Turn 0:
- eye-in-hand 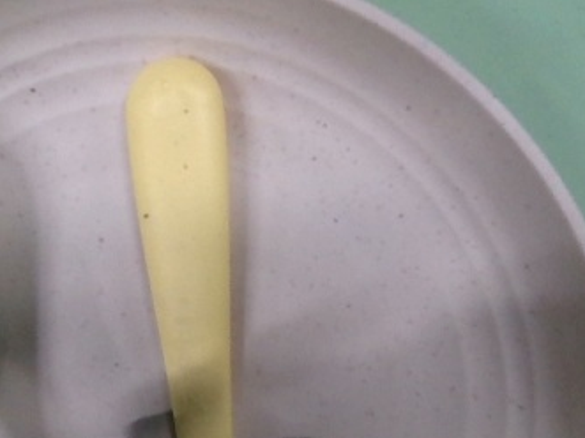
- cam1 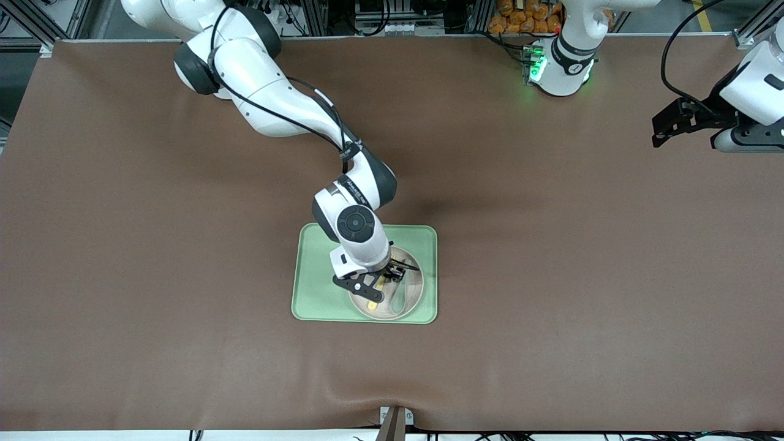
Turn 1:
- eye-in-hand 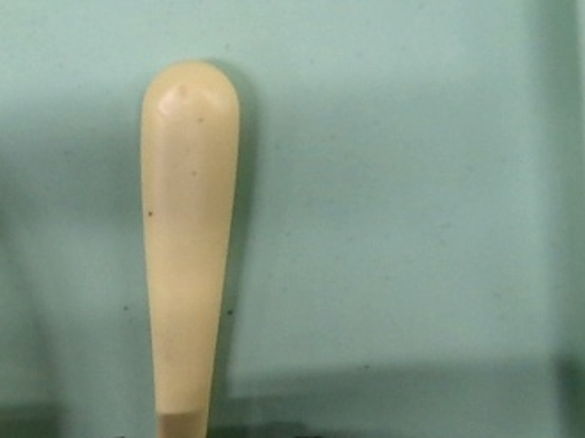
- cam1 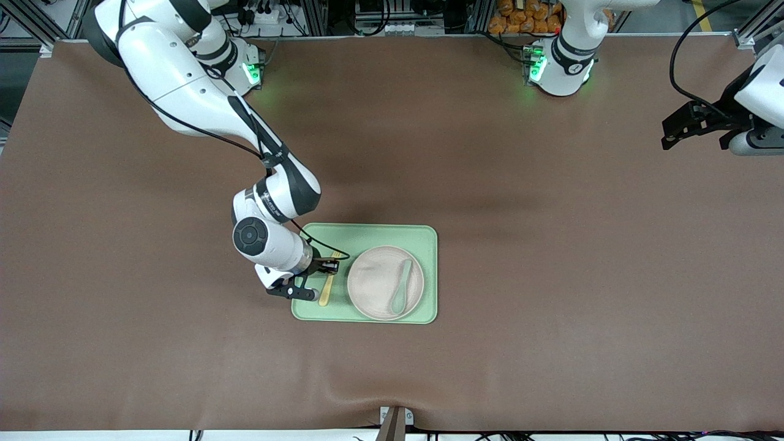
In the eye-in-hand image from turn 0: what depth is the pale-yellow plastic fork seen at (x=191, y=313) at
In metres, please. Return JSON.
{"estimate_m": 0.144}

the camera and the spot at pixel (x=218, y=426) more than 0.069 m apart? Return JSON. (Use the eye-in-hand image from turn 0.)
{"estimate": true}

